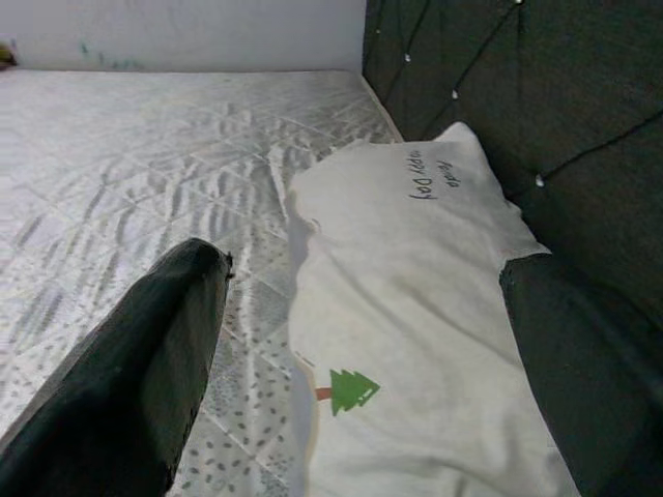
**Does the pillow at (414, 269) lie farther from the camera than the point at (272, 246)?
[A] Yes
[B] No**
B

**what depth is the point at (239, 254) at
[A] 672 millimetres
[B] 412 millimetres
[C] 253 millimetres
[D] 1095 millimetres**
A

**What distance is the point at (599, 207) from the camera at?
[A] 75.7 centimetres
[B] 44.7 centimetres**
B

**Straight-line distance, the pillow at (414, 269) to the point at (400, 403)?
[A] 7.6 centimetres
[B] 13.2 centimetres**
B

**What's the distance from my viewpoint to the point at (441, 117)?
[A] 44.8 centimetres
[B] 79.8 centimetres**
B

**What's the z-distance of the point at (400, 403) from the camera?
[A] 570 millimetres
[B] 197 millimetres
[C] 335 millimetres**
C

